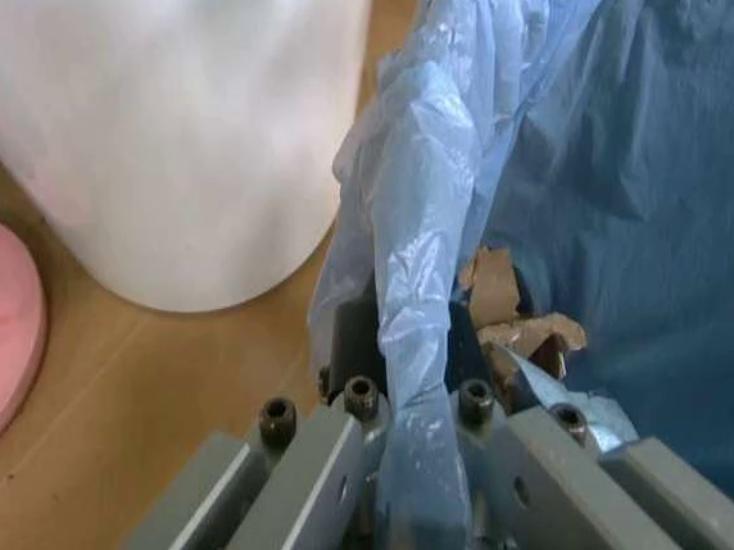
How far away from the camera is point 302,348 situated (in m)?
0.45

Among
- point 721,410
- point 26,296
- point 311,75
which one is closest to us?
point 721,410

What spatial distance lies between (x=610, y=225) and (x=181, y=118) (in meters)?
0.26

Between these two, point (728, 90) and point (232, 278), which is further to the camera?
point (232, 278)

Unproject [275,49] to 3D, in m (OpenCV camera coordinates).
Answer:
(-0.058, -0.107, 0.265)

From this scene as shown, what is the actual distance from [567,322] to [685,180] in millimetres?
82

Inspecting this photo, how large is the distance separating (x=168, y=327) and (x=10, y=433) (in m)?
0.15

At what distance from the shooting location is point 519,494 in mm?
82

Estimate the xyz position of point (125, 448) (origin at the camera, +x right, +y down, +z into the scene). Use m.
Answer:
(-0.232, 0.125, 0.391)

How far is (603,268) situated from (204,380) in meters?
0.36

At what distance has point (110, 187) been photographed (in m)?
0.30

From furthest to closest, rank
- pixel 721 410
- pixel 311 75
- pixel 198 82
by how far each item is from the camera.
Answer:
pixel 311 75
pixel 198 82
pixel 721 410

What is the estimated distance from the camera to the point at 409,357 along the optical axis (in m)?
0.10

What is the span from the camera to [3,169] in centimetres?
48.2

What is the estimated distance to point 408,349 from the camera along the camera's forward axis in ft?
0.33

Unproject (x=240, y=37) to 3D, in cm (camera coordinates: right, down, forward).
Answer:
(-7.4, -10.4, 24.6)

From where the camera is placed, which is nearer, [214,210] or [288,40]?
[288,40]

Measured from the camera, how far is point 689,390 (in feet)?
0.72

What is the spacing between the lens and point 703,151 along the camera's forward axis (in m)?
0.19

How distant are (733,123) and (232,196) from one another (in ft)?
1.00

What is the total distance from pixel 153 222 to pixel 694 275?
358mm

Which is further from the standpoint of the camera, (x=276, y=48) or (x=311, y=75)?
(x=311, y=75)

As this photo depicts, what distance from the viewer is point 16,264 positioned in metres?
0.42
